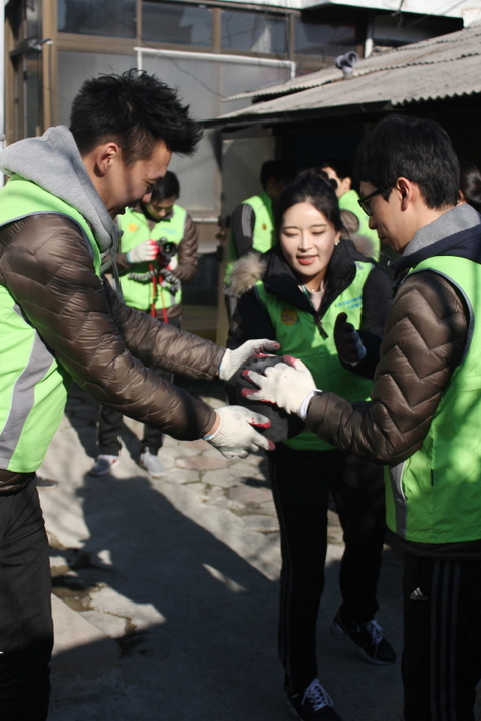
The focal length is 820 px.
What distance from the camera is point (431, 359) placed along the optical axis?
6.63 feet

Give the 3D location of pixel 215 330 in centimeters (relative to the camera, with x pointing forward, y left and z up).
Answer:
(1005, 31, 36)

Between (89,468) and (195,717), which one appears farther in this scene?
(89,468)

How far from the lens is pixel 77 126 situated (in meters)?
2.31

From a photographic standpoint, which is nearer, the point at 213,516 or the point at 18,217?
the point at 18,217

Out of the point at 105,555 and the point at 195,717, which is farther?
the point at 105,555

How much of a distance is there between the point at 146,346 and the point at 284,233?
2.42ft

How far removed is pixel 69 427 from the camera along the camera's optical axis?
7.23 metres

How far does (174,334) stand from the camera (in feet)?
9.40

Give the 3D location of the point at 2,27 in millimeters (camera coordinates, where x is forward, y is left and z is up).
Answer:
(2934, 852, 1191)

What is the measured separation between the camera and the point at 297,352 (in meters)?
3.09

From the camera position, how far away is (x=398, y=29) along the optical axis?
498 inches

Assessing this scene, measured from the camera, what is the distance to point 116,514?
5364 millimetres

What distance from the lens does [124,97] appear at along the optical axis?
2297mm

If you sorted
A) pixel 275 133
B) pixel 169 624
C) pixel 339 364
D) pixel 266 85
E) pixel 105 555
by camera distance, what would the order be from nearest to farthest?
1. pixel 339 364
2. pixel 169 624
3. pixel 105 555
4. pixel 275 133
5. pixel 266 85

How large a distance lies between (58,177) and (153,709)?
86.0 inches

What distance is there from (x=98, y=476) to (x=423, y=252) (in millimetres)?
4333

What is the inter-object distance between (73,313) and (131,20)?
31.9 feet

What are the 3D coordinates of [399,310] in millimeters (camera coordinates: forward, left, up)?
(2078, -404, 127)

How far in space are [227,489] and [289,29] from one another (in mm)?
8404

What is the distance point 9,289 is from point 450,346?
1.11 metres

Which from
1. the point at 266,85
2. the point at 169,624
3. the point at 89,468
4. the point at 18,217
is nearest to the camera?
the point at 18,217

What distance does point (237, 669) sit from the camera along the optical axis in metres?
3.57
